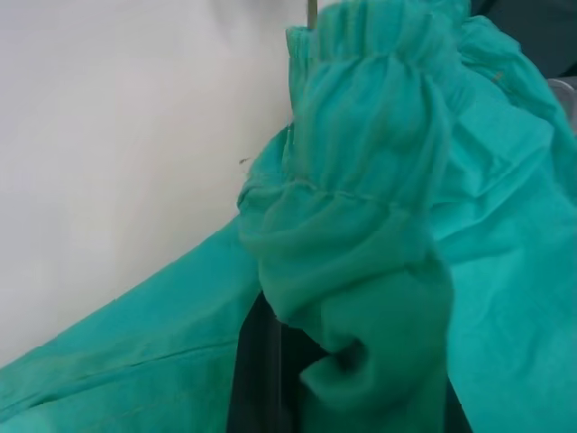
| closest to lens, point (486, 23) or point (273, 312) | point (273, 312) |
| point (327, 167) distance to camera (mm) | 70 |
| farther object (point (378, 274) | point (251, 38)) | point (251, 38) |
| true distance point (378, 274) to point (273, 312) (mm) | 21 |
